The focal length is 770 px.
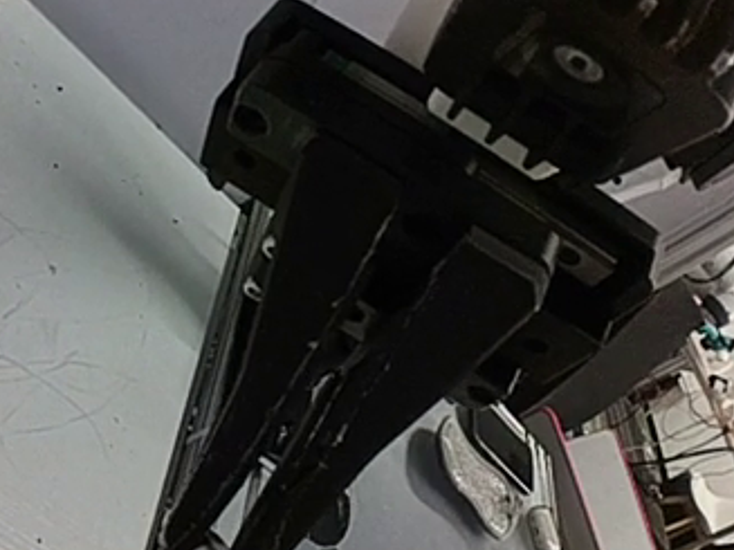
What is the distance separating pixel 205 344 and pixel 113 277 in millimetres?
92

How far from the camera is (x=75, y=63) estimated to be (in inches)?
23.03

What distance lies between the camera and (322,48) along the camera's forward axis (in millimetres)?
147

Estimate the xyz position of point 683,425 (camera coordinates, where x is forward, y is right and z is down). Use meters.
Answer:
(3.117, 1.385, 0.657)

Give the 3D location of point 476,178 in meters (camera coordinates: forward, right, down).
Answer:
(0.145, 0.021, -0.018)

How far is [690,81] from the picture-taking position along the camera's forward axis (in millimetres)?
84

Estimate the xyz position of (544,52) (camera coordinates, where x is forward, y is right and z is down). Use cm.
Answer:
(9.5, 2.4, -2.8)

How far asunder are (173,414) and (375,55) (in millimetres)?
397

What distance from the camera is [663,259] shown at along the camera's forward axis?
74.2 cm

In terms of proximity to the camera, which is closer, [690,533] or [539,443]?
[539,443]

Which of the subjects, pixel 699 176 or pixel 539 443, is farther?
pixel 539 443

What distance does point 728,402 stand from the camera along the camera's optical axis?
258.8 centimetres

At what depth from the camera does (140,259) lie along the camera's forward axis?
1.777 feet

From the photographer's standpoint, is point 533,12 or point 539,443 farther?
point 539,443

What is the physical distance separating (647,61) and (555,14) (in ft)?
0.041

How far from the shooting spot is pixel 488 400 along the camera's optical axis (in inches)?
7.51

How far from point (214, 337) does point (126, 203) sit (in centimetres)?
12.3

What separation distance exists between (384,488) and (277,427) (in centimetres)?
55.0

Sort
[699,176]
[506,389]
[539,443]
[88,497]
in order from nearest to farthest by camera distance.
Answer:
[506,389] < [88,497] < [699,176] < [539,443]

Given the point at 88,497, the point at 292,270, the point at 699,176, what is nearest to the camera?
the point at 292,270

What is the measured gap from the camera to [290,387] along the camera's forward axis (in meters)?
0.132

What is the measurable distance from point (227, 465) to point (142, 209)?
0.476m

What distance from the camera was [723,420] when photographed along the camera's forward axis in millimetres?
2603
